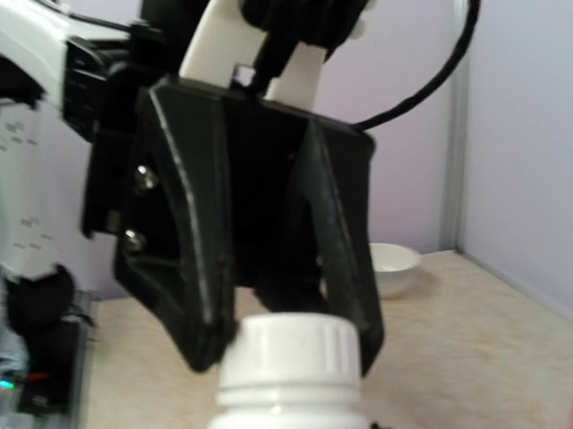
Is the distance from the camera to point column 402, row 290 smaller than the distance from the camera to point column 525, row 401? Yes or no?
no
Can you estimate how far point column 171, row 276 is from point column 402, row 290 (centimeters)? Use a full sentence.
As the crow flies, point column 402, row 290 to point column 171, row 276 is 64.5 centimeters.
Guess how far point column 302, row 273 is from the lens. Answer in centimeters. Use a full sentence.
In this image, the depth of point column 302, row 273 is roughly 15.3 centimeters.
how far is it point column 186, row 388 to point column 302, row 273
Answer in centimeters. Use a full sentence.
The direct distance between point column 186, row 388 and point column 302, row 273 works out to 43.9 centimeters.
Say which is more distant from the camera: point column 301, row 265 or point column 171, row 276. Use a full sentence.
For point column 301, row 265 versus point column 171, row 276, the deeper object is point column 301, row 265.
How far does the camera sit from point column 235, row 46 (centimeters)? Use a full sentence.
The range from the camera to point column 235, row 46 is 15.1 centimeters.
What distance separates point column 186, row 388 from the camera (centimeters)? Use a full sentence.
Relative to the camera, point column 186, row 388 sits at a depth of 52.9 centimeters.
